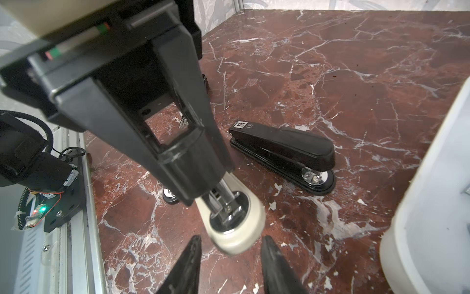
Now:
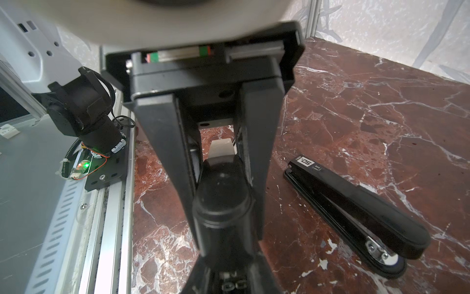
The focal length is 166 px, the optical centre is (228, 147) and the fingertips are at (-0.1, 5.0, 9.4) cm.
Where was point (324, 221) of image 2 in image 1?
[269, 170]
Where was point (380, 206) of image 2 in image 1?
[293, 136]
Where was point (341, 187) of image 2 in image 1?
[267, 134]
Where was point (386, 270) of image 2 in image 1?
[321, 189]
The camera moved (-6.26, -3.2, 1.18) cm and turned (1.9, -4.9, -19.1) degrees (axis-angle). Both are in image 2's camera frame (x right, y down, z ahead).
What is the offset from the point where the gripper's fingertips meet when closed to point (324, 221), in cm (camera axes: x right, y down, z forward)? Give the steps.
Same point in image 1: (269, 170)
Lens distortion: small
With the camera's turn undone = (269, 170) rotated by (-1.9, 4.9, 19.1) degrees = (273, 191)
Shift in x = 273 - 324 = -51 px
Pixels from centre = 273 - 228 = 45 px
Depth = (focal length * move right - pixels from centre * move ahead) / shift = (166 * (-6.26) - 45 * 1.18) / (-51) = (-1039.16 - 53.1) / (-51) = -1092.26 / (-51) = 21.4 cm
Right of the camera: about 12.4 cm
Down from the camera: about 8.9 cm
Offset = (right, down, depth) - fingertips = (12.4, 8.9, 21.4) - (-0.1, 5.0, 9.4) = (12.5, 3.9, 12.0) cm
Between the fingers? no
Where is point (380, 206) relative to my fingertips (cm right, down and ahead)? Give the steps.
Same point in image 1: (293, 136)
Lens distortion: small
With the camera's turn undone = (293, 136) rotated by (-1.9, 4.9, 19.1) degrees = (309, 166)
Shift in x = 309 - 380 = -71 px
Pixels from centre = 309 - 228 = 81 px
Depth = (focal length * move right - pixels from centre * move ahead) / shift = (166 * (-6.26) - 81 * 1.18) / (-71) = (-1039.16 - 95.58) / (-71) = -1134.74 / (-71) = 16.0 cm
Right of the camera: about 14.6 cm
Down from the camera: about 5.4 cm
Offset = (right, down, depth) - fingertips = (14.6, 5.4, 16.0) - (-0.1, 5.0, 9.4) = (14.7, 0.4, 6.6) cm
Between the fingers? no
